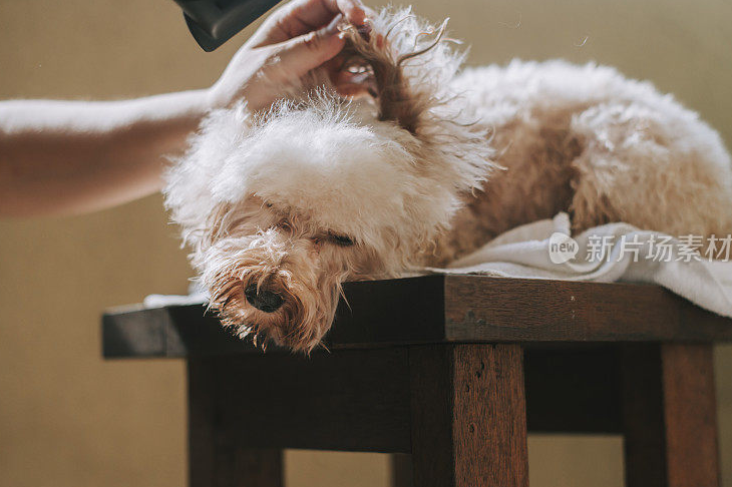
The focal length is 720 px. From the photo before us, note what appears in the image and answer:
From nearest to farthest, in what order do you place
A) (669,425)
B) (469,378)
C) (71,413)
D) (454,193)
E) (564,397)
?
(469,378), (454,193), (669,425), (564,397), (71,413)

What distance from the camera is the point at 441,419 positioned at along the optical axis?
0.53 meters

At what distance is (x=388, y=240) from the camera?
608 mm

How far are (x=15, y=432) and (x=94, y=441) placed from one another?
0.50ft

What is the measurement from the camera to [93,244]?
1.54 m

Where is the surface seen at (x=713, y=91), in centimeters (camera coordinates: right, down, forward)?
(34, -15, 70)

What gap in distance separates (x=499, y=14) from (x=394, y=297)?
0.27 m

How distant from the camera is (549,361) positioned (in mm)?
1078

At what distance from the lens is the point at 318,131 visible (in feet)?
1.87

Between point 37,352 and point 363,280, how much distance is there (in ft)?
3.73

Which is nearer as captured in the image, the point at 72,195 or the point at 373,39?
the point at 373,39

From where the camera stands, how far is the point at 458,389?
1.71 feet

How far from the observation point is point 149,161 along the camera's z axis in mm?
797

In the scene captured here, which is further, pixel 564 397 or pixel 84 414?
pixel 84 414

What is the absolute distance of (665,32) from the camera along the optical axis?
25.7 inches

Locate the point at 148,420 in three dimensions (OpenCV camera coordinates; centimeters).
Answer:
(-47, 38, 156)

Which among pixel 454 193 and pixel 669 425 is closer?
pixel 454 193

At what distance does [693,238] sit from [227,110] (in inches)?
18.6

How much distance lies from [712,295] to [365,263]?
0.32 m

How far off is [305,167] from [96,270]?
44.2 inches

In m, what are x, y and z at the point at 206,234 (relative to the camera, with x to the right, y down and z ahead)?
(-0.14, -0.01, 0.63)

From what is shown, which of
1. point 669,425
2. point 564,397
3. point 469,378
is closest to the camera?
point 469,378

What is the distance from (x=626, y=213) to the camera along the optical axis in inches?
28.9
